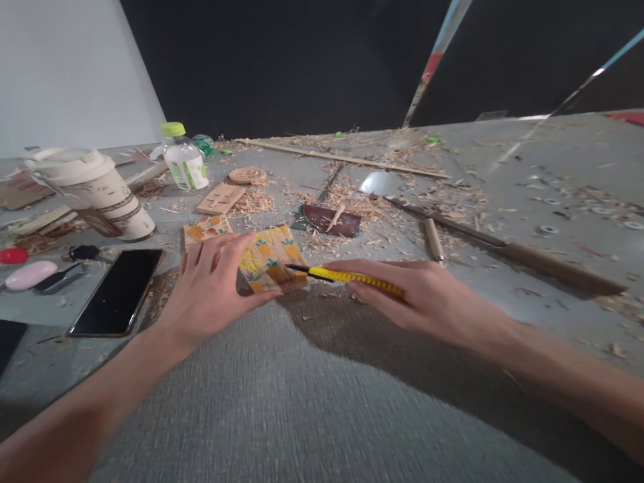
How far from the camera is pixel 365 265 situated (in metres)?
0.228

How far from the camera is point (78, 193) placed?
0.187 m

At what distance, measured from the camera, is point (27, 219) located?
28.9 centimetres

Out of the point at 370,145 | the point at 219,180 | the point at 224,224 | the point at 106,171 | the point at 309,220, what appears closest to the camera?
the point at 106,171

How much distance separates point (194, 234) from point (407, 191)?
0.444 metres

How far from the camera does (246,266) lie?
0.257 meters

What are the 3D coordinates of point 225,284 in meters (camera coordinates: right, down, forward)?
(-0.096, 0.059, 0.199)

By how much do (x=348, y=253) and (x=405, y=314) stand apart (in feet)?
0.531

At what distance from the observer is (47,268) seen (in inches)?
8.77

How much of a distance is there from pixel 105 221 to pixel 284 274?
275 mm

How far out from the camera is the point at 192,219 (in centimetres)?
35.7

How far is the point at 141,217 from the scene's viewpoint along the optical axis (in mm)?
282

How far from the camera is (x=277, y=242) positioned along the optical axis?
0.918 ft

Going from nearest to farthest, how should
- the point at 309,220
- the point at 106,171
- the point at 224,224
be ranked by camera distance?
the point at 106,171, the point at 224,224, the point at 309,220

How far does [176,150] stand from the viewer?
0.333 m

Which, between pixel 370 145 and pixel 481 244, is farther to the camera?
pixel 370 145

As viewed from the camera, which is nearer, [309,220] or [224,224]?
[224,224]

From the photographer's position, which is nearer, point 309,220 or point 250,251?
point 250,251

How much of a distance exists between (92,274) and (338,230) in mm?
416

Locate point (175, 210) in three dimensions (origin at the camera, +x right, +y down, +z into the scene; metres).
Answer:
(-0.294, -0.084, 0.369)

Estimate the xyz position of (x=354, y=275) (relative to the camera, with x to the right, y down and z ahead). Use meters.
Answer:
(0.031, 0.049, 0.245)

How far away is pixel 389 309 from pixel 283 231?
0.541 feet

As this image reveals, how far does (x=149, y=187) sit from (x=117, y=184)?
0.238m
